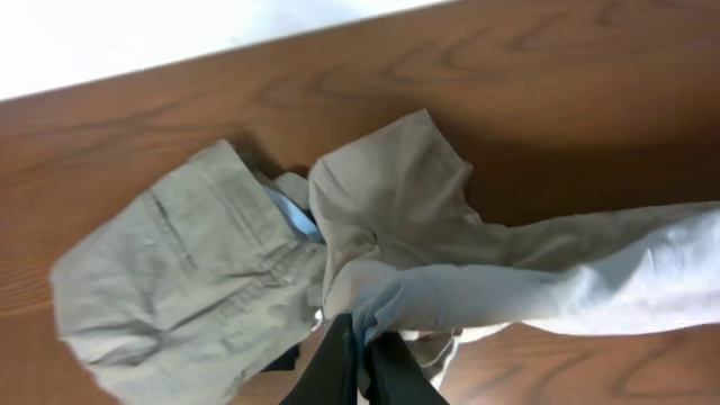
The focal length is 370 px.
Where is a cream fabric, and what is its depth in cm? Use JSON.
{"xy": [186, 286], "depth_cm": 37.0}
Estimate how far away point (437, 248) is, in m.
0.447
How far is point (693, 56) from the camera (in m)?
0.514
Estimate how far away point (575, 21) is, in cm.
54.5
